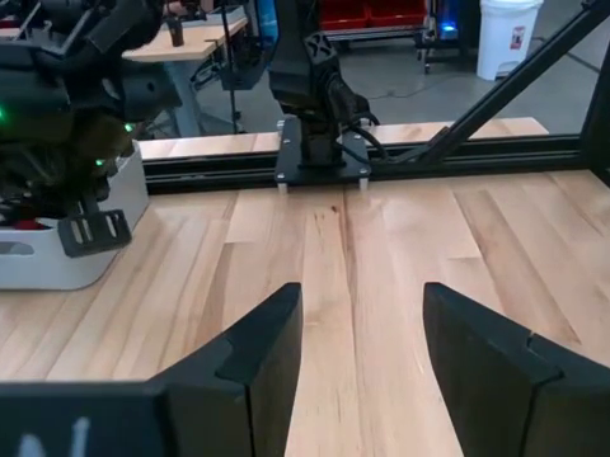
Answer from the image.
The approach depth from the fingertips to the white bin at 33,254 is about 254 mm.
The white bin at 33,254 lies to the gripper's left.
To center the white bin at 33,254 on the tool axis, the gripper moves 287 mm left and 94 mm down.
